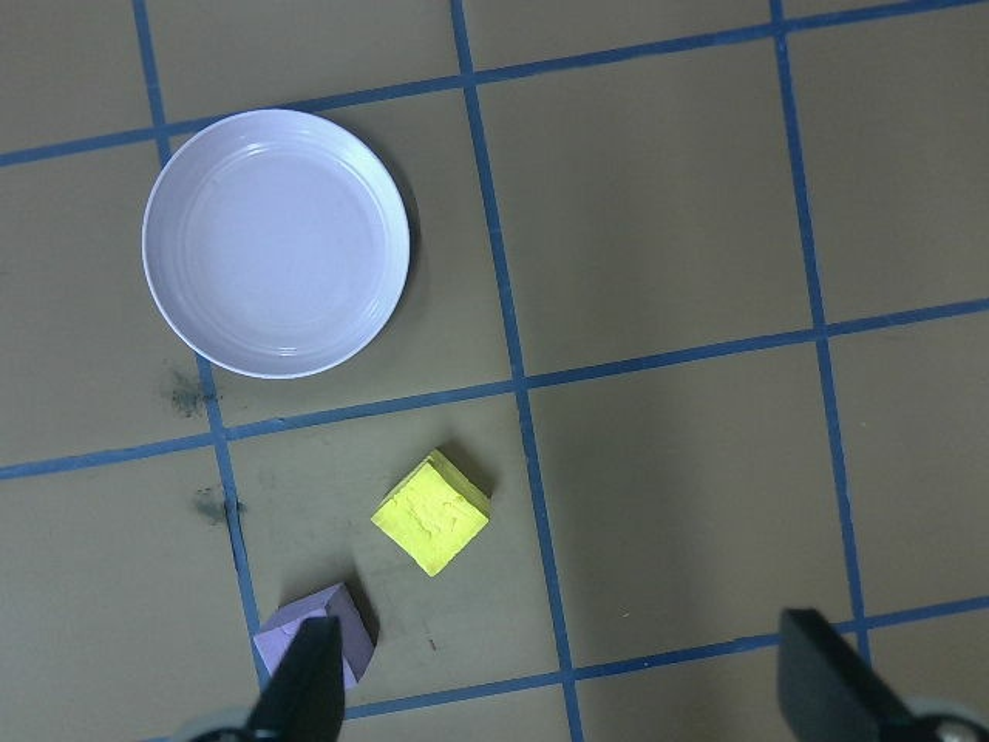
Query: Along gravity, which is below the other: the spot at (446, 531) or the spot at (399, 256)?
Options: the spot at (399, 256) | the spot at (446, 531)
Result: the spot at (399, 256)
